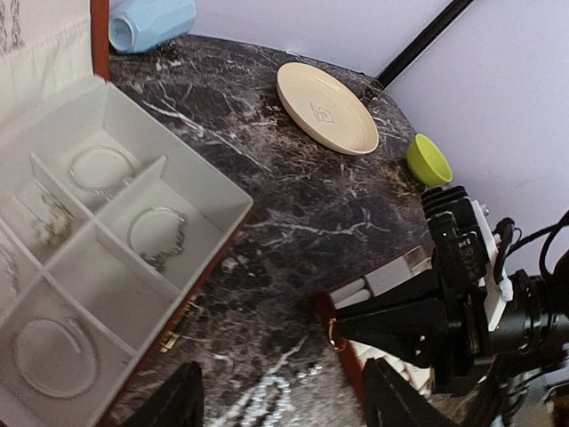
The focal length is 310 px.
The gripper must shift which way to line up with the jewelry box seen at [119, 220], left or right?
Left
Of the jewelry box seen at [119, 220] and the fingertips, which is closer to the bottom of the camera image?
The fingertips
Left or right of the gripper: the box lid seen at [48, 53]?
Left
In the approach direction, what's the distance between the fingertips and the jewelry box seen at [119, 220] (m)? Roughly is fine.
Roughly 0.14m
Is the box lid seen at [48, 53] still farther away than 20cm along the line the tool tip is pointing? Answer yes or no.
No
